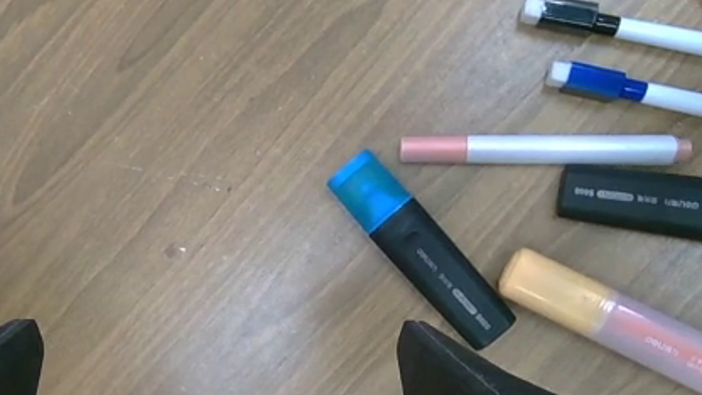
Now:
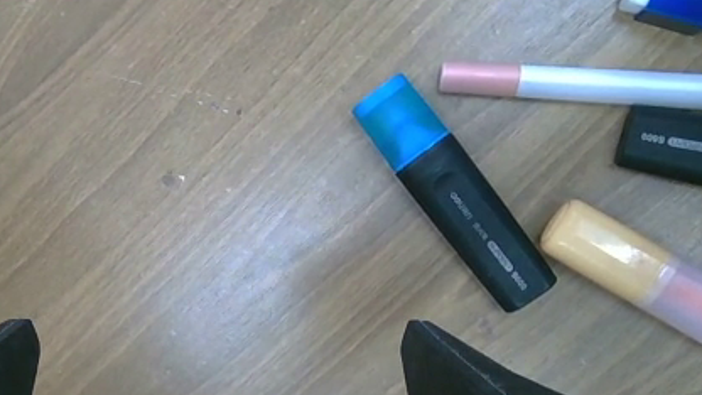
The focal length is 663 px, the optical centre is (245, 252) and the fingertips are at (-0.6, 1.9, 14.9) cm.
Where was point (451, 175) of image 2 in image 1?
[416, 233]
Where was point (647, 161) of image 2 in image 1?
[582, 211]
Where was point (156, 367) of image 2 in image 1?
out of view
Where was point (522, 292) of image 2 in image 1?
[487, 332]
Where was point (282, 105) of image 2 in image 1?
[266, 181]
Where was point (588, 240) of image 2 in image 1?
[539, 282]
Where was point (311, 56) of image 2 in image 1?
[288, 138]
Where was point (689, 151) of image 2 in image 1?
[615, 201]
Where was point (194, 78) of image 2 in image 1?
[188, 162]
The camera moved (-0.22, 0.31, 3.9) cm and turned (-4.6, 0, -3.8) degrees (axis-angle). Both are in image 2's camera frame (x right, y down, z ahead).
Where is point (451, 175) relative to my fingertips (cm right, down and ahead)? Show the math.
Match in image 1: (416, 233)
Lens distortion: small
With the camera's turn undone = (416, 233) rotated by (4.6, 0, 3.8) degrees = (419, 191)
Shift in x = 419 - 451 = -32 px
Pixels from centre = 419 - 245 = 174 px
Depth = (focal length * move right - pixels from centre * move ahead) / shift = (663 * (-0.22) - 174 * 3.9) / (-32) = (-145.86 - 678.6) / (-32) = -824.46 / (-32) = 25.8 cm
Right of the camera = (x - centre x) * depth / focal length = (451 - 245) * 25.8 / 663 = 8.0 cm
Down from the camera = (y - centre y) * depth / focal length = (175 - 252) * 25.8 / 663 = -3.0 cm
Offset = (right, down, depth) - fingertips = (8.0, -3.0, 25.8) - (-0.6, 1.9, 14.9) = (8.6, -4.9, 10.9) cm
Is that point where the fingertips would close? no
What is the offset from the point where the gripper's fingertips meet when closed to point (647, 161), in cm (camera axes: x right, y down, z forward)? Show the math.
Match in image 1: (582, 211)
Lens distortion: small
With the camera's turn undone = (582, 211) rotated by (4.6, 0, 3.8) degrees = (588, 180)
Shift in x = 588 - 647 = -59 px
Pixels from centre = 588 - 245 = 343 px
Depth = (focal length * move right - pixels from centre * move ahead) / shift = (663 * (-0.22) - 343 * 3.9) / (-59) = (-145.86 - 1337.7) / (-59) = -1483.56 / (-59) = 25.1 cm
Right of the camera ~ 15.4 cm
Down from the camera ~ -3.5 cm
Offset = (right, down, depth) - fingertips = (15.4, -3.5, 25.1) - (-0.6, 1.9, 14.9) = (16.0, -5.4, 10.2) cm
Is that point where the fingertips would close? no
